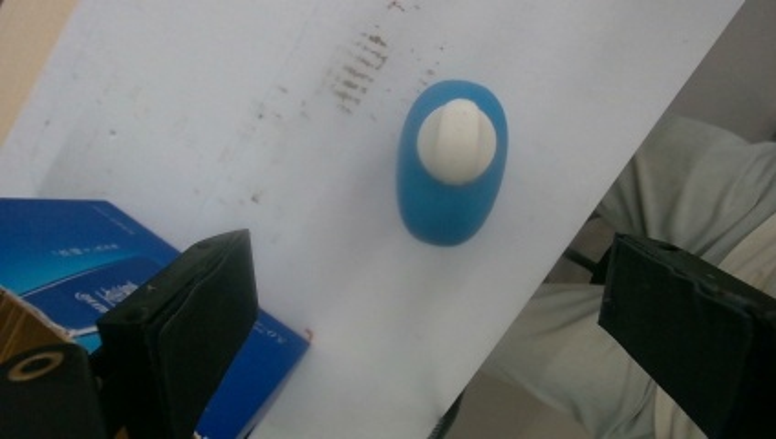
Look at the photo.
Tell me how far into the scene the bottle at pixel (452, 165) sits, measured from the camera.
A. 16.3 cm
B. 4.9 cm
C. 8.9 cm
A. 16.3 cm
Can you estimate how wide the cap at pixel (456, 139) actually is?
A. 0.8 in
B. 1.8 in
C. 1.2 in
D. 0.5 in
C. 1.2 in
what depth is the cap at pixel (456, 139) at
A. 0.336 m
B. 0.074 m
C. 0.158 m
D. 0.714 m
C. 0.158 m
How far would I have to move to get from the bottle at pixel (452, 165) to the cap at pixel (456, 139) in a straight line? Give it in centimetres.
1.1 cm
